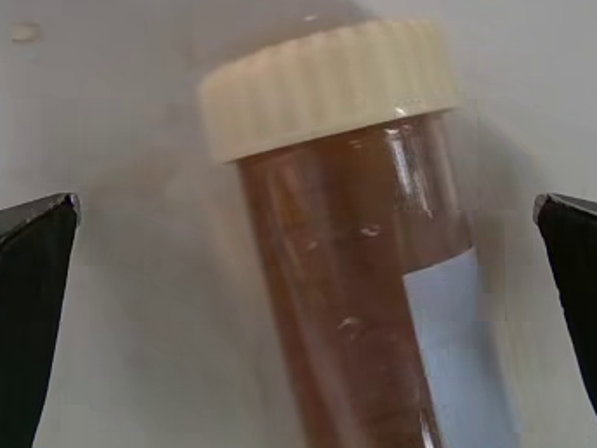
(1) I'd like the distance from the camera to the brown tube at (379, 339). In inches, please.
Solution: 3.5 inches
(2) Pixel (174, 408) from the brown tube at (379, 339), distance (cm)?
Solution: 3.6 centimetres
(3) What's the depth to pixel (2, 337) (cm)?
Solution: 7.1 centimetres
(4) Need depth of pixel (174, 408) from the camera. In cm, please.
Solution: 10.5 centimetres
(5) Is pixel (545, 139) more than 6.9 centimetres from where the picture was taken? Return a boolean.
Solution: True
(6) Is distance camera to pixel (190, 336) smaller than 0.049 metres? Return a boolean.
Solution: False
